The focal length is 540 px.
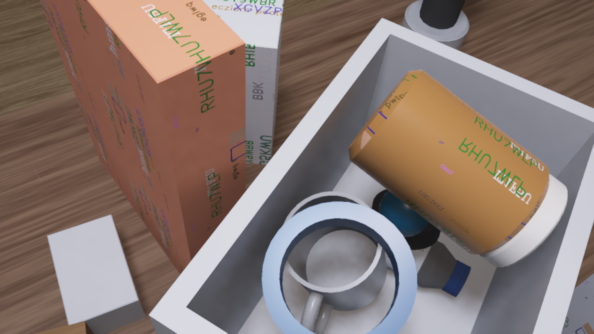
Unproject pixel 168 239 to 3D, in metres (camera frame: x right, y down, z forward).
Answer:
(-0.105, 0.060, 0.443)

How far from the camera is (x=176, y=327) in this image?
29.0 cm

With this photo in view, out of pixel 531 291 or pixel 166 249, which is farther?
pixel 166 249

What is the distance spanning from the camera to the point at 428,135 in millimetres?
336

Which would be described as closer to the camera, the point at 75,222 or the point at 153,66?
the point at 153,66

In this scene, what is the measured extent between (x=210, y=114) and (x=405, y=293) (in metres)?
0.16

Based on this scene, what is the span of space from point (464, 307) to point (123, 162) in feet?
1.06

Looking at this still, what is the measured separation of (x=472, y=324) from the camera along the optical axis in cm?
47.8

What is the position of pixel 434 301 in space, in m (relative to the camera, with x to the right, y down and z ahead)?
(0.124, 0.122, 0.487)

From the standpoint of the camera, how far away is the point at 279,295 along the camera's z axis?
34.1 centimetres

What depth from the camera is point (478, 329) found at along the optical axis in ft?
1.47

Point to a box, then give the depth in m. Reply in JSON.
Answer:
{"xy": [160, 109], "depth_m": 0.270}

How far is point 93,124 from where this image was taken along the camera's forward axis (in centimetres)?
47.0

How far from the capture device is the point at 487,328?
0.42 metres

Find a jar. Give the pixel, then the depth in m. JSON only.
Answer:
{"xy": [459, 171], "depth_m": 0.336}

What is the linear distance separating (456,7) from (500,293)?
0.35 meters

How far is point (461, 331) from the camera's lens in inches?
18.65

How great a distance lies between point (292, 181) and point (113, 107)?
13.1 centimetres
